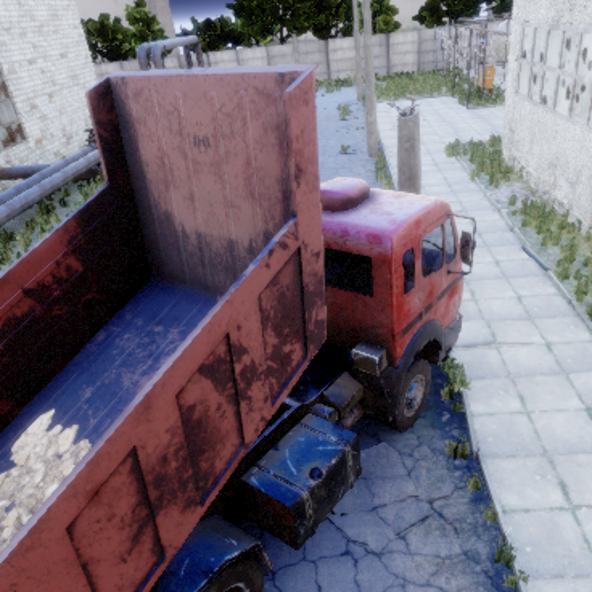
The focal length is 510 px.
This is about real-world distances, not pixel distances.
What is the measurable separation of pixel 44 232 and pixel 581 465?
63.6ft

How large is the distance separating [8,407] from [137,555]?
9.87 ft

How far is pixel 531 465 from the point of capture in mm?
7625

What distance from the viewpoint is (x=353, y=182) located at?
25.3ft

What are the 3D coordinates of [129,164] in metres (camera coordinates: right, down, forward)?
(-2.08, -1.64, 6.69)

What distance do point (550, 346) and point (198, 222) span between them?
25.3ft

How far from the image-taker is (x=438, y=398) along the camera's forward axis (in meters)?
9.25

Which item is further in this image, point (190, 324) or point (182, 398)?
point (190, 324)

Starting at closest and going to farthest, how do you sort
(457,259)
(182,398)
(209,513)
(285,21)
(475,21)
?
1. (182,398)
2. (209,513)
3. (457,259)
4. (475,21)
5. (285,21)

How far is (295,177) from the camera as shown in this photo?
4616 millimetres

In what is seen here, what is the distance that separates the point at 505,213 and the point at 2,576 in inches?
656

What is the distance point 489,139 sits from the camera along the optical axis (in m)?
24.4

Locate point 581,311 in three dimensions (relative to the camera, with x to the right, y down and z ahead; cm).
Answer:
(623, 34, 1090)

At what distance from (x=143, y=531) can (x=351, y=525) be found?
12.5 feet

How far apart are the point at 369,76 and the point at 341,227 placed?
730 inches

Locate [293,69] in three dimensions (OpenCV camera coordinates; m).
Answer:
(-0.01, -1.97, 4.62)

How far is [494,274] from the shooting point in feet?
43.1

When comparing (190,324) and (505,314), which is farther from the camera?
(505,314)

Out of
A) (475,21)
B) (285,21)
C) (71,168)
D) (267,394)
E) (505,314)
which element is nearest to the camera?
(267,394)

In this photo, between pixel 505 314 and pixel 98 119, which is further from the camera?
pixel 505 314

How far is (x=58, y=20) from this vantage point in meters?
32.5

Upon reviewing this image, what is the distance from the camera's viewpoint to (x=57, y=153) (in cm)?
3104

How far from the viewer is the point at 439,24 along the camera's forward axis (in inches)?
2025
